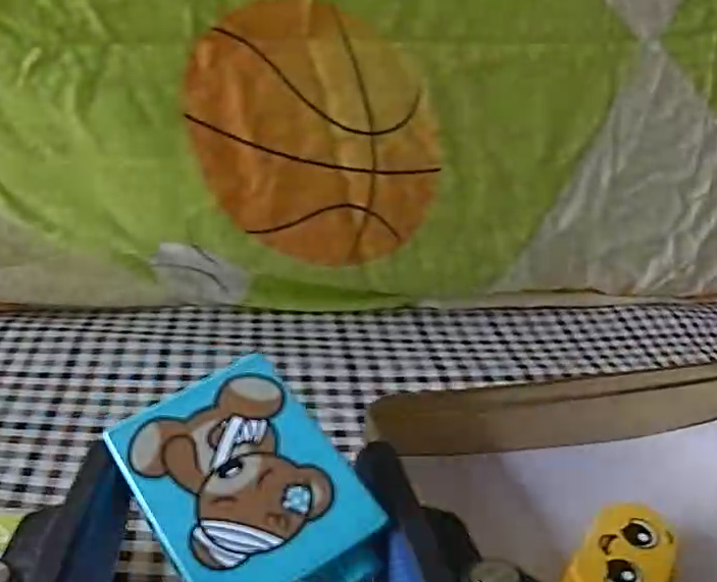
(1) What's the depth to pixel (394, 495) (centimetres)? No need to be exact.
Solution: 10 cm
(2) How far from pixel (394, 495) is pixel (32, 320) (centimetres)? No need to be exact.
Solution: 36 cm
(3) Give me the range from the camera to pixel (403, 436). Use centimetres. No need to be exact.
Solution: 27 cm
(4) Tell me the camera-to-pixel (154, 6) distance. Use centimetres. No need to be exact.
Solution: 29 cm
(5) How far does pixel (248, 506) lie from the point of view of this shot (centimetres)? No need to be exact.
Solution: 9 cm
